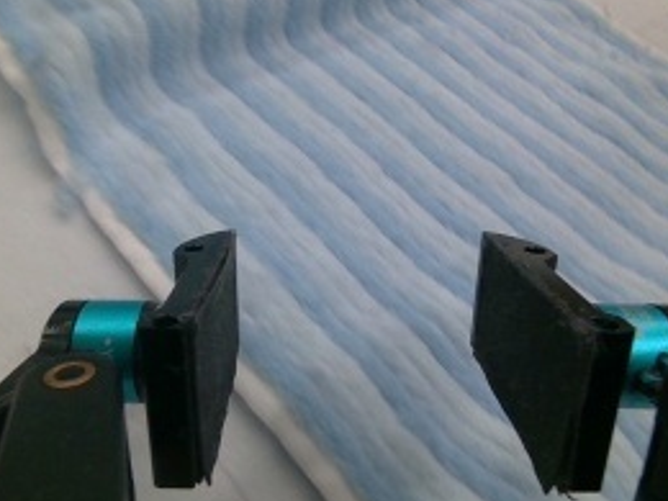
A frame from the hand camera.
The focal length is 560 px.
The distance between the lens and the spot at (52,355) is 0.069m.
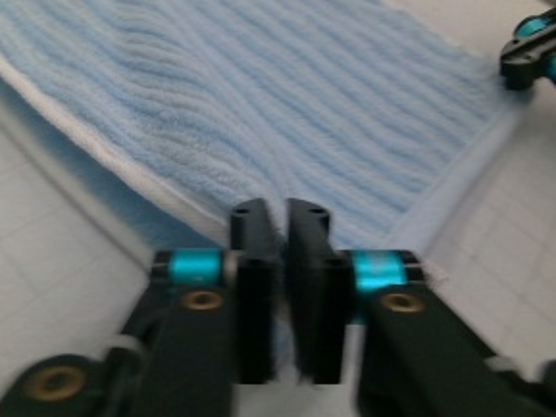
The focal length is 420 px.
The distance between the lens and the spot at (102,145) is 0.144m.
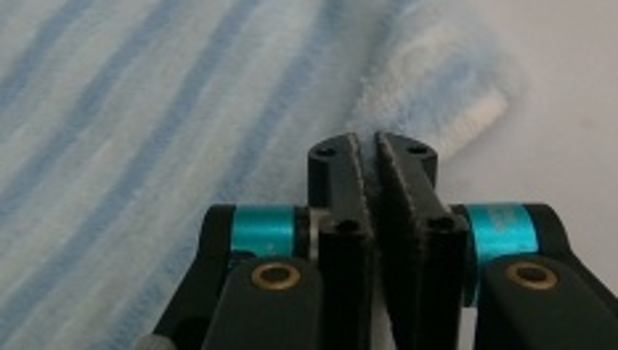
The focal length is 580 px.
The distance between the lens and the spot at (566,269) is 0.069m.
